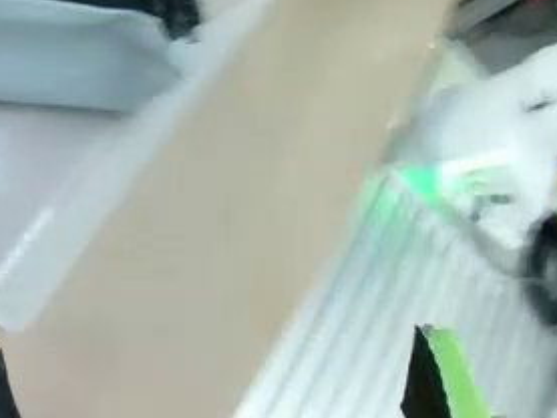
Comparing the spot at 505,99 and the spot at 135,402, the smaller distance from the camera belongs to the spot at 135,402.
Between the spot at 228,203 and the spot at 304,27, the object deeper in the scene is the spot at 304,27.
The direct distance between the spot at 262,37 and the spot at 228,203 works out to 0.145m.
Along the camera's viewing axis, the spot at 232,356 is 0.472m out.
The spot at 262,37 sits 0.557m from the camera.
